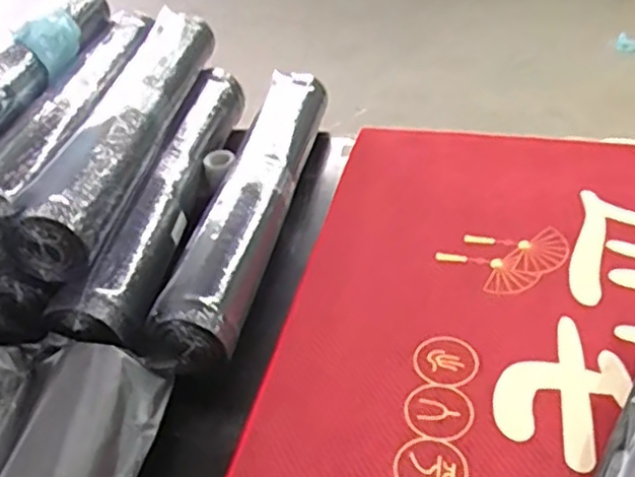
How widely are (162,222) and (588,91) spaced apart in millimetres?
1814

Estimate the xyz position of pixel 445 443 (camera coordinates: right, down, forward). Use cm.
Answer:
(12.8, 20.4, 67.5)

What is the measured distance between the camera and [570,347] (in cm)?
74.2

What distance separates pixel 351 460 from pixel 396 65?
1847mm

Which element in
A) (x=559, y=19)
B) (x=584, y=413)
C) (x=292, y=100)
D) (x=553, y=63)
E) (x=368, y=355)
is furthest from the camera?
(x=559, y=19)

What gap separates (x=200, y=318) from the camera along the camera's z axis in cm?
72.2

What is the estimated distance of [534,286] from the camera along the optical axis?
81.5cm

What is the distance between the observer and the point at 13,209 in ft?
2.360

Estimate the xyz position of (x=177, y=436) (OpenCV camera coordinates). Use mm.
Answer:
(-145, 205, 697)

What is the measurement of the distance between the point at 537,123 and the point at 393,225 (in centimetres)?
142.8

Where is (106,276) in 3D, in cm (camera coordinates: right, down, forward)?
(-24.3, 4.4, 77.5)

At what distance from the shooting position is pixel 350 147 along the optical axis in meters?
1.051

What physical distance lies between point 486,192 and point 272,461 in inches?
19.01

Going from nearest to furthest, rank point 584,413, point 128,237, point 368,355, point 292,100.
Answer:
point 584,413, point 368,355, point 128,237, point 292,100

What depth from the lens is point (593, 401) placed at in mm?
694

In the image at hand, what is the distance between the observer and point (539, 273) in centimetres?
82.7

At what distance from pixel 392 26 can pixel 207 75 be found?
1.601m

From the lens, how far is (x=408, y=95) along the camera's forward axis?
2.255m

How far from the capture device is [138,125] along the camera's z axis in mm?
844

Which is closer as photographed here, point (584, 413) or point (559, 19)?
point (584, 413)

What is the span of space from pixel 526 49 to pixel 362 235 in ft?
5.984

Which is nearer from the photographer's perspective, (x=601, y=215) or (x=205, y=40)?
(x=601, y=215)

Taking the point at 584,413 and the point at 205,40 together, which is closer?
the point at 584,413
